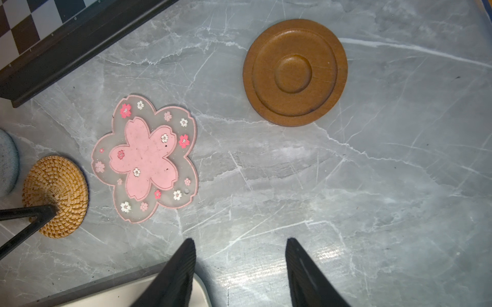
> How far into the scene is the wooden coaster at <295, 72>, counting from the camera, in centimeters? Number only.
19.3
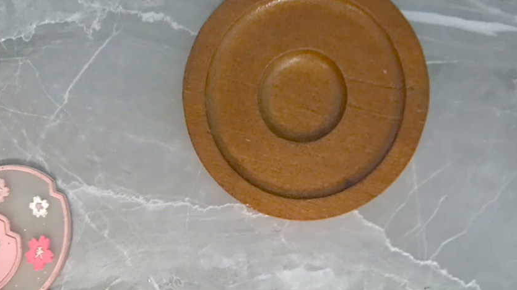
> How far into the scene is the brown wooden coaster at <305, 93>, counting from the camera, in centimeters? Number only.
19.6
